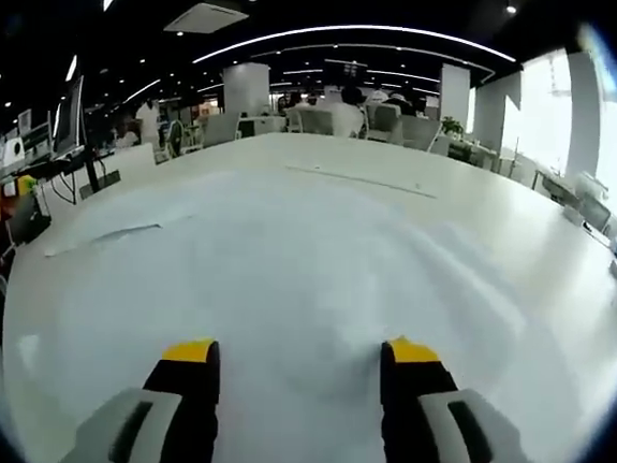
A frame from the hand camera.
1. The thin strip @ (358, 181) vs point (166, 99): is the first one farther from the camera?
nope
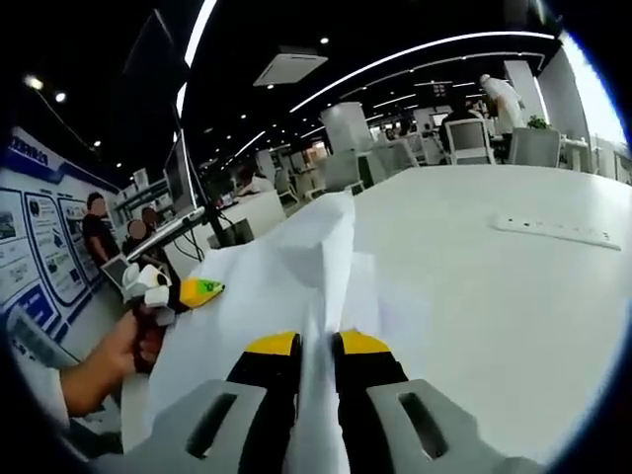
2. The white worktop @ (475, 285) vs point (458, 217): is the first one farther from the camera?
nope
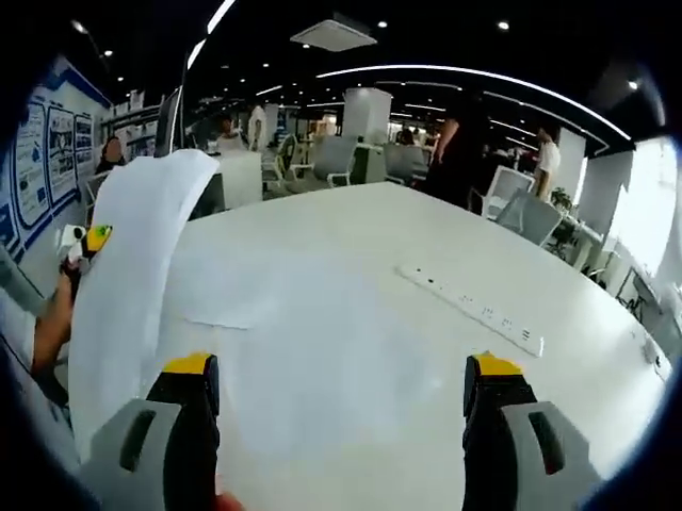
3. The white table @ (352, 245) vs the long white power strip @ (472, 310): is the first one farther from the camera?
yep
